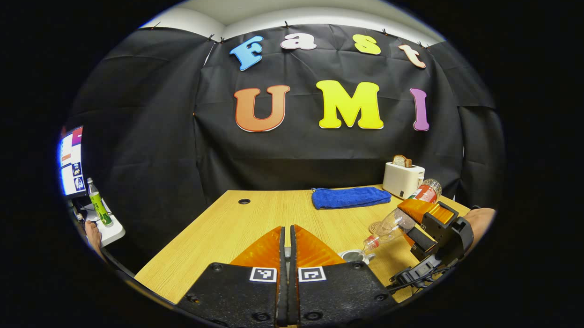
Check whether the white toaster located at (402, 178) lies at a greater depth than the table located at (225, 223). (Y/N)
Y
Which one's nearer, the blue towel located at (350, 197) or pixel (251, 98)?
the blue towel located at (350, 197)
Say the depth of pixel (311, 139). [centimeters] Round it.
about 69 cm
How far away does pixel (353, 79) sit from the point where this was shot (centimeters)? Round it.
about 62 cm
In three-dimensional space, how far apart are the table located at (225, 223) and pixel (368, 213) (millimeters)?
about 491 mm
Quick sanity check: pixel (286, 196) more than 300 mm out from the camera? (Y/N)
Y
